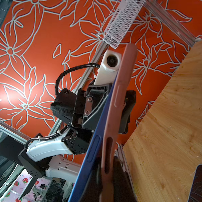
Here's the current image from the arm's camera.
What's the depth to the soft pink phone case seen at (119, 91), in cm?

It's roughly 8.5 centimetres from the lens.

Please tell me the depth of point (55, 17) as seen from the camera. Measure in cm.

It's 62.3 centimetres away.

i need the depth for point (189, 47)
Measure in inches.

It's roughly 25.3 inches from the lens.

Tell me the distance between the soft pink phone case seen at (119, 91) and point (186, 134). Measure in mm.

Best guess: 408 millimetres.

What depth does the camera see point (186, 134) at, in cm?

Roughly 36.6 centimetres from the viewpoint.

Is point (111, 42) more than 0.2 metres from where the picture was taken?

Yes

